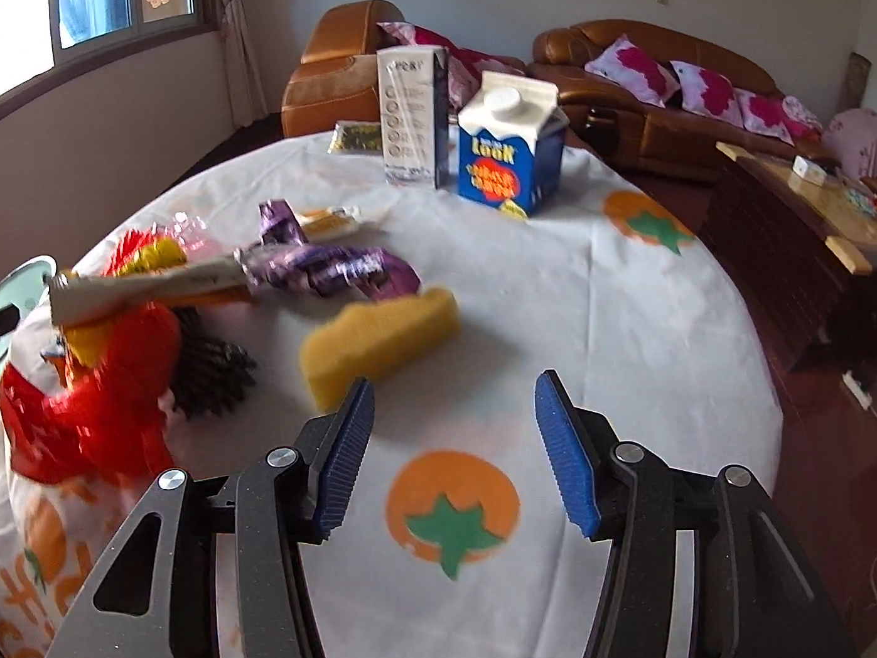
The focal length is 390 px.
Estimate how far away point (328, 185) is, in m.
0.36
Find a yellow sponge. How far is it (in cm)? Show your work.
Location: (370, 339)
Edges: (355, 303), (396, 369)
Apparent size = sqrt((396 - 355)^2 + (369 - 303)^2) = 78 px
Physical size ≈ 3.9 cm
Distance = focal length * physical size / apparent size = 390 * 3.9 / 78 = 19.5 cm
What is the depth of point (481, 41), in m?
2.23
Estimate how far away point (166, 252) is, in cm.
20.0
